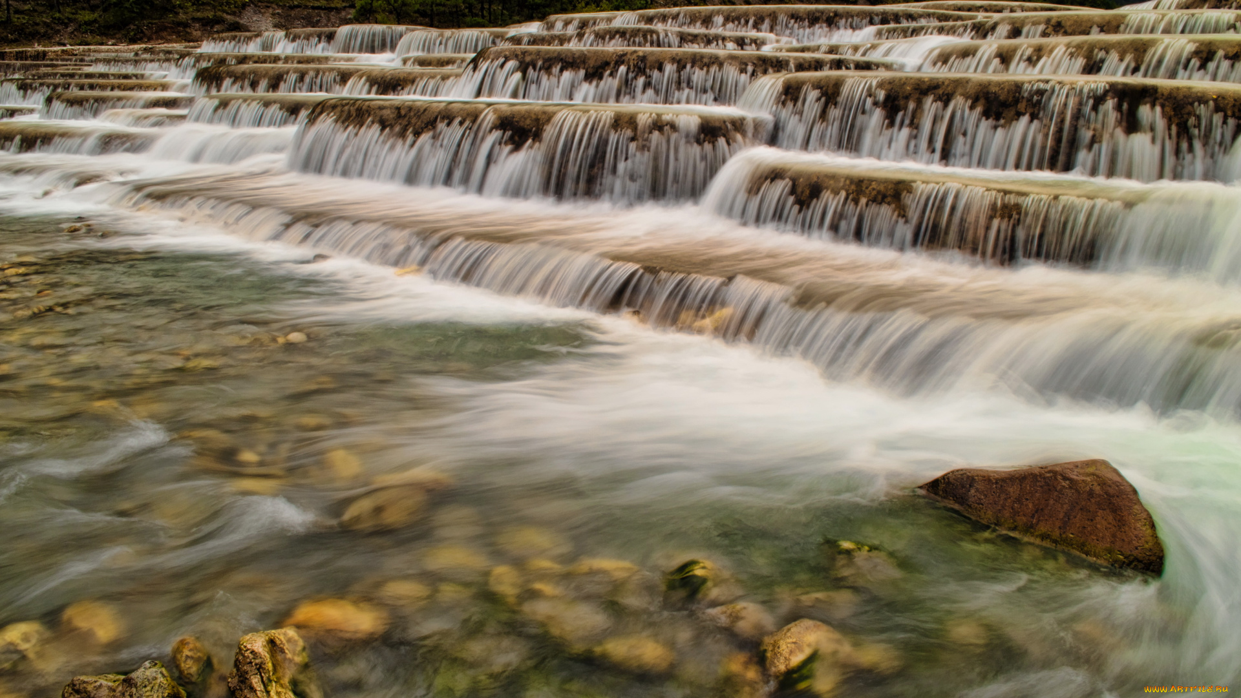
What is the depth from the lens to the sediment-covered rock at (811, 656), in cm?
226.4
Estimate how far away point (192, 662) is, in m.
2.207
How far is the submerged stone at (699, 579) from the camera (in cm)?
261.2
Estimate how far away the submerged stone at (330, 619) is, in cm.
242.6
